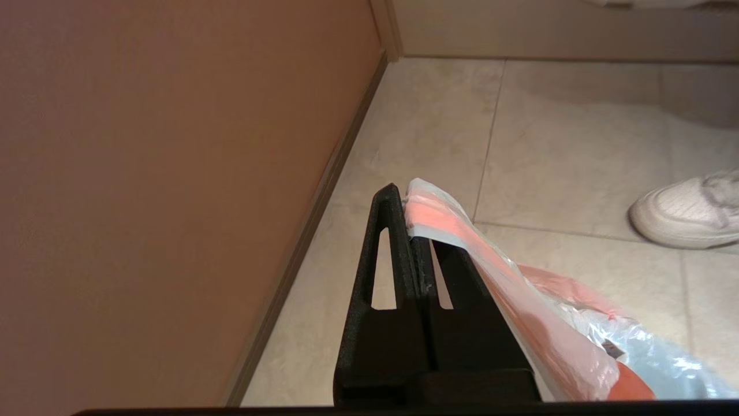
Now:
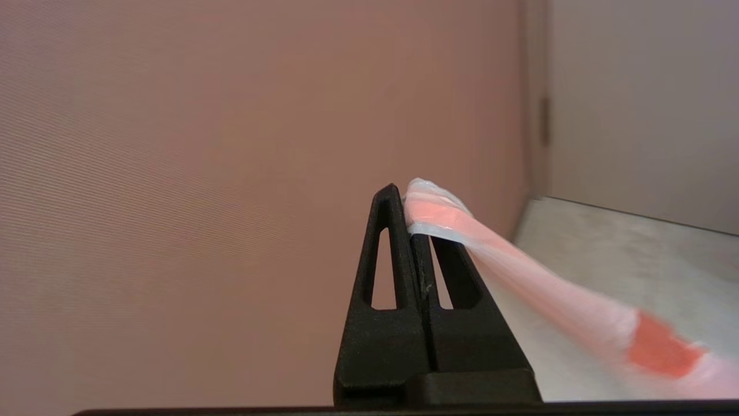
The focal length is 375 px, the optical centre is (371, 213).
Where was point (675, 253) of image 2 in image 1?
[515, 84]
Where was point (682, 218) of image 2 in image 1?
[522, 50]
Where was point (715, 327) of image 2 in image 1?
[542, 141]
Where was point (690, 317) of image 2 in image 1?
[523, 136]
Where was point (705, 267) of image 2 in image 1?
[540, 91]
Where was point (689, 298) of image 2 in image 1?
[524, 121]
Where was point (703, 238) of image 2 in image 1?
[541, 68]
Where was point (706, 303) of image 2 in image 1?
[537, 121]
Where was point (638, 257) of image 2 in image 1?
[483, 95]
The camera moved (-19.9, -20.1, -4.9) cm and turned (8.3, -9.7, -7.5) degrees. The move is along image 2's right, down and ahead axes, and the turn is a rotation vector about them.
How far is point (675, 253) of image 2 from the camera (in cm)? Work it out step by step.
Same point in image 1: (515, 84)
Lens distortion: small
Corrected for the turn = (515, 84) rotated by (-8.3, 9.7, 7.5) degrees = (600, 159)
Shift in y = 159 - 253 = -94 px
Pixels from centre = 159 - 213 = -54 px
Depth = (focal length * move down - pixels from centre * move ahead) / shift = (375 * (-20.1) - (-54) * (-4.9)) / (-94) = (-7537.5 - 264.6) / (-94) = -7802.1 / (-94) = 83.0 cm
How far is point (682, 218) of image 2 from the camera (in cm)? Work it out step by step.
Same point in image 1: (522, 50)
Lens distortion: small
Corrected for the turn = (522, 50) rotated by (-8.3, 9.7, 7.5) degrees = (610, 125)
Shift in y = 125 - 218 = -93 px
Pixels from centre = 125 - 213 = -88 px
Depth = (focal length * move down - pixels from centre * move ahead) / shift = (375 * (-20.1) - (-88) * (-4.9)) / (-93) = (-7537.5 - 431.2) / (-93) = -7968.7 / (-93) = 85.7 cm
